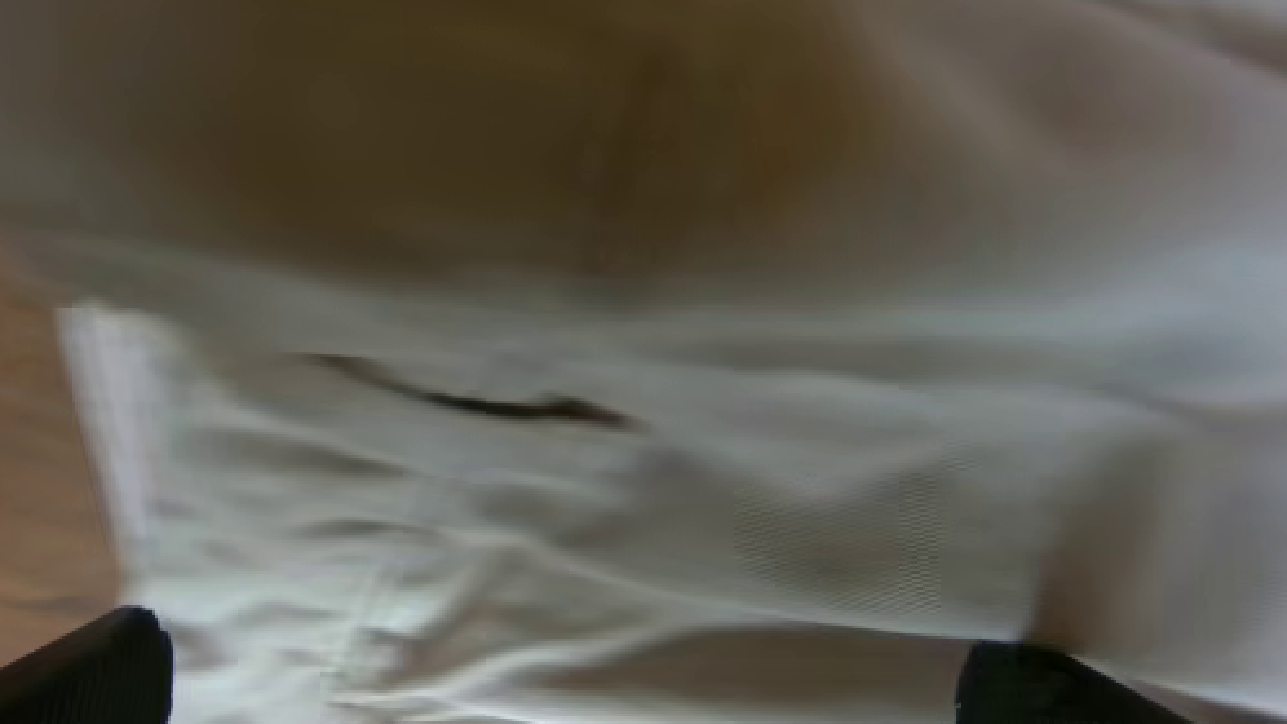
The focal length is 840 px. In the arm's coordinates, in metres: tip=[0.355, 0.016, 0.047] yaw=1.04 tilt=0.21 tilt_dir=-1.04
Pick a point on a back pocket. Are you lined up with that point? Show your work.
Back pocket: pixel (492, 402)
Going straight down, the gripper lands at: (599, 385)
Offset right in the image ≈ -0.018 m
Offset up in the image ≈ -0.006 m
Image right, in the arm's axes = (cos(yaw), sin(yaw)) = (cos(1.04), sin(1.04)) = (0.506, 0.862)
Image up, in the arm's axes = (-sin(yaw), cos(yaw)) = (-0.862, 0.506)
Move = offset right × image right + offset up × image up = -0.018 × (0.506, 0.862) + (-0.006) × (-0.862, 0.506) = (-0.004, -0.019) m
Target = tip + move = (0.355, 0.016) + (-0.004, -0.019) = (0.351, -0.003) m
Length of the move = √((-0.004)² + (-0.019)²) = 0.019 m
Lined up (within 0.02 m)? 0.019 < 0.02, so yes
